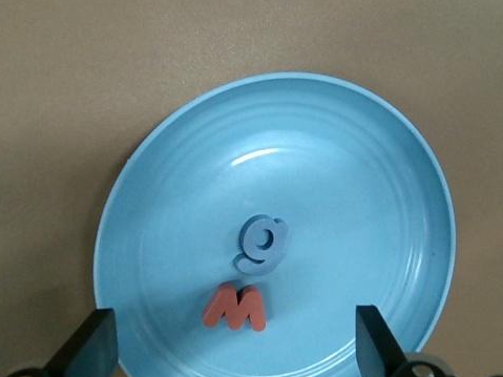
L/R offset to the round shallow blue plate at (309, 151) from the tips in centimetres? No need to be exact. Right 4 cm
Gripper pointing at the red m-shaped letter at (246, 305) with under 1 cm of offset from its axis? (Y/N) N
Up or down, going by the wrist camera, to point the end effector at the round shallow blue plate at (309, 151)? Up
